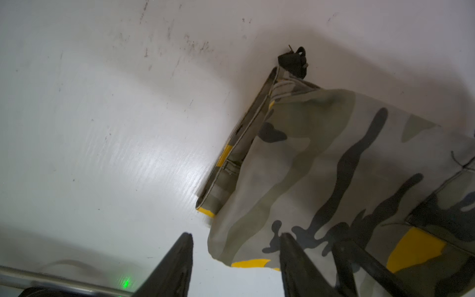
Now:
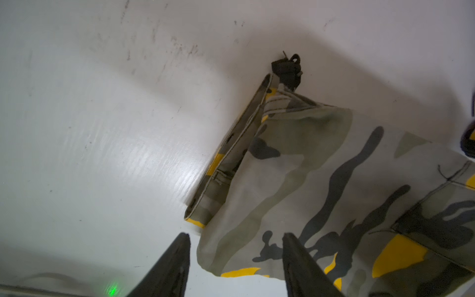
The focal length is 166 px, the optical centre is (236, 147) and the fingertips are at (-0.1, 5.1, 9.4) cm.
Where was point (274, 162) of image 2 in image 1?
[281, 146]
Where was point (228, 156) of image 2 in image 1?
[237, 145]
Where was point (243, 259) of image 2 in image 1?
[252, 249]
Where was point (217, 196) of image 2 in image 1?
[227, 185]
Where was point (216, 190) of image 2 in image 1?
[226, 179]
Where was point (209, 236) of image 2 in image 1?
[220, 224]
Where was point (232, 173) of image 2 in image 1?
[241, 162]
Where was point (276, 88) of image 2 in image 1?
[281, 77]
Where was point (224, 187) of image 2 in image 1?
[233, 177]
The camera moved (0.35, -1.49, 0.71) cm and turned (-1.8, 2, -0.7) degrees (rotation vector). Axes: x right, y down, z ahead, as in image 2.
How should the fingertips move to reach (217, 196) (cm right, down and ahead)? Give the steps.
In image 1: (227, 185)
Lens distortion: small, but non-square pixels can throw off triangulation
Depth by eye: about 18.4 cm
Right of the camera: about -2.1 cm
Down from the camera: about 5.0 cm
From the fingertips = (right, down, depth) - fingertips = (-2.1, 5.0, 18.4) - (-0.1, 5.1, 9.4) = (-2.0, -0.1, 9.0) cm
Between the fingers? no
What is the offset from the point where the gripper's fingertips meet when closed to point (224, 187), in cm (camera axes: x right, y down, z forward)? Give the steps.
In image 1: (233, 177)
Lens distortion: small
With the camera's turn undone = (233, 177) rotated by (1.8, -2, 0.7) degrees = (227, 172)
Shift in y = 172 - 187 = -15 px
Pixels from centre = 172 - 147 = 25 px
Depth = (focal length * move down - pixels from centre * move ahead) / shift = (166 * (-1.49) - 25 * 0.71) / (-15) = (-247.34 - 17.75) / (-15) = -265.09 / (-15) = 17.7 cm
Right of the camera: about -1.3 cm
Down from the camera: about 4.0 cm
From the fingertips = (right, down, depth) - fingertips = (-1.3, 4.0, 17.7) - (-0.1, 5.1, 9.4) = (-1.2, -1.1, 8.3) cm
Between the fingers? no
